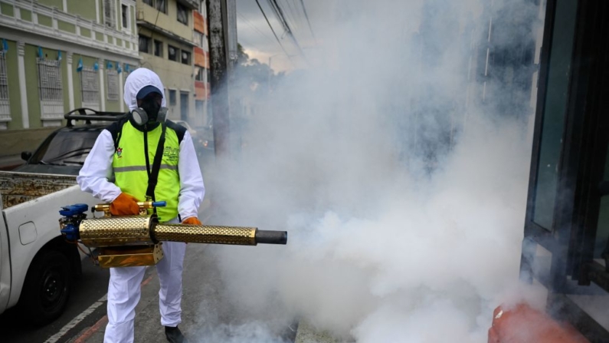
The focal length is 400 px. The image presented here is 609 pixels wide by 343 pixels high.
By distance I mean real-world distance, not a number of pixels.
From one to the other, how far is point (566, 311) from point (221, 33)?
5.83m

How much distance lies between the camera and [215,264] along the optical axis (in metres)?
4.39

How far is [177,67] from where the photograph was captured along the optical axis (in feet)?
88.9

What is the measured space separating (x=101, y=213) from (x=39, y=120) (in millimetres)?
12527

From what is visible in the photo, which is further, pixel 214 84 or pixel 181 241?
pixel 214 84

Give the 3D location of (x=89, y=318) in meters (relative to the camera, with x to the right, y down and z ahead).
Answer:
(-1.83, 1.25, 3.36)

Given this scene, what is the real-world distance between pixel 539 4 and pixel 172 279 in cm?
306

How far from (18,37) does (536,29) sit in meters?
14.7

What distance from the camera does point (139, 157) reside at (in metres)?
2.46

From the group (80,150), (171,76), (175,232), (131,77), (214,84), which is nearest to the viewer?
(175,232)

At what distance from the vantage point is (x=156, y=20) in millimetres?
22906

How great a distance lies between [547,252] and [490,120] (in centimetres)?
163

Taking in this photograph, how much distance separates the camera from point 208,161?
1007 centimetres

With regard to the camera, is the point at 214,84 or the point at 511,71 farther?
the point at 214,84

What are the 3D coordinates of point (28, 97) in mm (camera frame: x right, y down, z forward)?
(-9131, -2460, 13094)

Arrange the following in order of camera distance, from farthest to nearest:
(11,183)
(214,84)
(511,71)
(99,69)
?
1. (99,69)
2. (214,84)
3. (11,183)
4. (511,71)

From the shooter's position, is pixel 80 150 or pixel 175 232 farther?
pixel 80 150

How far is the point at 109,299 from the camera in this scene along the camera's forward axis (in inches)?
92.4

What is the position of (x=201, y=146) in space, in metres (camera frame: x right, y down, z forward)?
(-2.93, -0.69, 11.20)

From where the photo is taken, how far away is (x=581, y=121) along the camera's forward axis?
151cm

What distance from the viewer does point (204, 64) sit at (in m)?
33.1

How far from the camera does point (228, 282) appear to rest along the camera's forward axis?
12.7ft

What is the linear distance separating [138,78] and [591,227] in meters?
2.47
